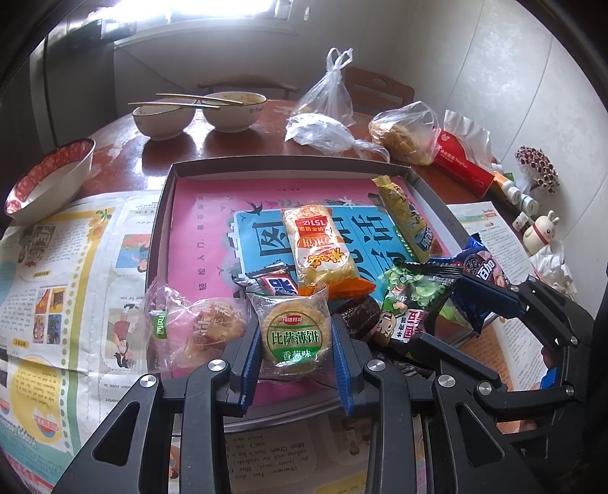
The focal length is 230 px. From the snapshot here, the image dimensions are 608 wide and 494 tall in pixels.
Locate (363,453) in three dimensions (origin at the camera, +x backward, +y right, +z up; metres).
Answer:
(-0.113, 0.043, -0.128)

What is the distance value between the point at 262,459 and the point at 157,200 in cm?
25.7

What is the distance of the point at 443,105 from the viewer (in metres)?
0.791

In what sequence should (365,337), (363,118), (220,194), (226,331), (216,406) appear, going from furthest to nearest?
1. (363,118)
2. (220,194)
3. (365,337)
4. (226,331)
5. (216,406)

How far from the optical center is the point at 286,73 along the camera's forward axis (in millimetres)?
924

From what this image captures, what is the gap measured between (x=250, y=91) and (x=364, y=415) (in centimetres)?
129.0

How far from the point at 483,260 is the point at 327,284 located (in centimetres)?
13.3

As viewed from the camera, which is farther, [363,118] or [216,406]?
[363,118]

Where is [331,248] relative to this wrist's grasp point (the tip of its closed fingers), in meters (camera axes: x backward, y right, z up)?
(-0.025, 0.022, 0.043)

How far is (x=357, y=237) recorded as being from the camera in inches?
8.56

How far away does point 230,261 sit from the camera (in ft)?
0.577

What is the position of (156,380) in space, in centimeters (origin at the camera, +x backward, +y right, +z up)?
(-6.5, -5.1, -4.3)

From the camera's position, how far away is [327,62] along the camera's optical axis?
12.95 inches

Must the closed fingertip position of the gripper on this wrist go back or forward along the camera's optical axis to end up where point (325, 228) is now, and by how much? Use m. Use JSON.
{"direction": "forward", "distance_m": 0.041}

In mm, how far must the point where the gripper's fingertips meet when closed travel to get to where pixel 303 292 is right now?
17

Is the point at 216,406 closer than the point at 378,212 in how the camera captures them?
Yes

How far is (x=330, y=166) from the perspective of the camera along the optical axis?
10.24 inches

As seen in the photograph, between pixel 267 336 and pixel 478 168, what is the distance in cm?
55.4

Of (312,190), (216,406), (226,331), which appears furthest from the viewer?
(312,190)

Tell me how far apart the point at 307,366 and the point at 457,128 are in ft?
1.853

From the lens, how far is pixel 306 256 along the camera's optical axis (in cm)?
15.1

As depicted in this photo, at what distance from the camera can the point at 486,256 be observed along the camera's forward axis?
0.148m

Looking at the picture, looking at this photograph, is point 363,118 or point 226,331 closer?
point 226,331

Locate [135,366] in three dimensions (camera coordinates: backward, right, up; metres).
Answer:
(-0.118, -0.111, -0.072)

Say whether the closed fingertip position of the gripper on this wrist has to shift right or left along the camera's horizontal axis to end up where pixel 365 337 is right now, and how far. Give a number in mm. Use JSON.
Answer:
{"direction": "right", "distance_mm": 42}

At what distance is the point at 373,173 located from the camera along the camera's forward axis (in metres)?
0.280

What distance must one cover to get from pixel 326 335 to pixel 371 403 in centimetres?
4.6
